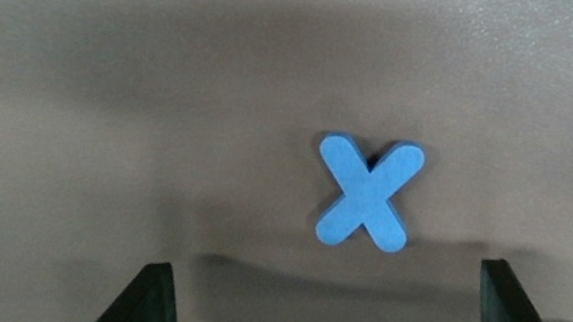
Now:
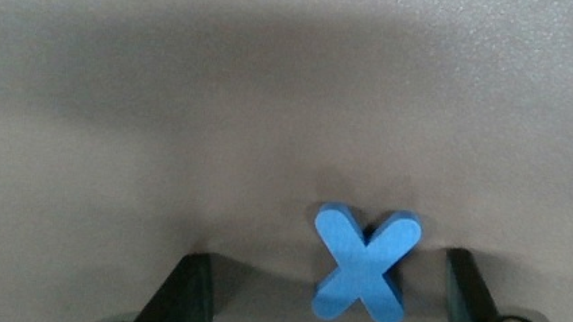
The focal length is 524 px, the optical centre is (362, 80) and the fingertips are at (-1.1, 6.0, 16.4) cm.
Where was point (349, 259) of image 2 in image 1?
[354, 184]
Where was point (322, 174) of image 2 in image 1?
[327, 105]
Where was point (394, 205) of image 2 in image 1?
[398, 135]
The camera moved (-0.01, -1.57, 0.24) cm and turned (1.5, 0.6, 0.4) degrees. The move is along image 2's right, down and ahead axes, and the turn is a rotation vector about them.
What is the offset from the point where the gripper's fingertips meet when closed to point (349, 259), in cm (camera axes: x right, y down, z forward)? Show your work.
In image 1: (354, 184)
Lens distortion: small
With the camera's turn undone = (354, 184) rotated by (-1.5, -0.6, -0.4) degrees = (349, 198)
Shift in y = 198 - 259 = -61 px
Pixels from centre = 198 - 80 = 118 px
Depth = (focal length * move down - pixels from centre * move ahead) / shift = (524 * (-1.57) - 118 * 0.24) / (-61) = (-822.68 - 28.32) / (-61) = -851 / (-61) = 14.0 cm
Right of the camera = (x - centre x) * depth / focal length = (349 - 362) * 14.0 / 524 = -0.3 cm
Down from the camera = (y - centre y) * depth / focal length = (259 - 80) * 14.0 / 524 = 4.8 cm
Offset = (right, down, depth) - fingertips = (-0.3, 4.8, 14.0) - (-1.1, 6.0, 16.4) = (0.8, -1.2, -2.4) cm
Between the fingers? maybe
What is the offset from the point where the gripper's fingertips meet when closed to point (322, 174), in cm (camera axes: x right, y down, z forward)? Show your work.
In image 1: (327, 105)
Lens distortion: small
With the camera's turn undone = (327, 105) rotated by (-1.5, -0.6, -0.4) degrees = (322, 119)
Shift in y = 119 - 174 = -55 px
Pixels from centre = 119 - 80 = 39 px
Depth = (focal length * move down - pixels from centre * move ahead) / shift = (524 * (-1.57) - 39 * 0.24) / (-55) = (-822.68 - 9.36) / (-55) = -832.04 / (-55) = 15.1 cm
Right of the camera = (x - centre x) * depth / focal length = (322 - 362) * 15.1 / 524 = -1.2 cm
Down from the camera = (y - centre y) * depth / focal length = (174 - 80) * 15.1 / 524 = 2.7 cm
Offset = (right, down, depth) - fingertips = (-1.2, 2.7, 15.1) - (-1.1, 6.0, 16.4) = (-0.1, -3.3, -1.3) cm
Between the fingers? no
